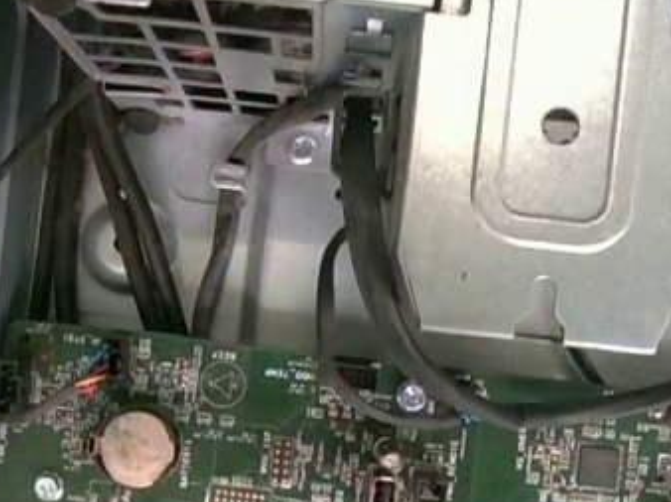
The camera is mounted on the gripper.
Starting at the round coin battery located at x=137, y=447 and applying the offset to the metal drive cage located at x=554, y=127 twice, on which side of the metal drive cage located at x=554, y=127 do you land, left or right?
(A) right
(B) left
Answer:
(A) right
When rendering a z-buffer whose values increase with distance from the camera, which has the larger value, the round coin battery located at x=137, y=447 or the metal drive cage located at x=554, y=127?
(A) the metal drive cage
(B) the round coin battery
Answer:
(B) the round coin battery
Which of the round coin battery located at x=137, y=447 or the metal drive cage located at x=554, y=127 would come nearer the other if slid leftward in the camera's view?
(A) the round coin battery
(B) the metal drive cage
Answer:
(B) the metal drive cage
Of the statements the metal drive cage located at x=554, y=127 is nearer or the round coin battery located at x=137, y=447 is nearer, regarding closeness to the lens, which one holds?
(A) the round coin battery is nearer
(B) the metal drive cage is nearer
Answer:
(B) the metal drive cage is nearer
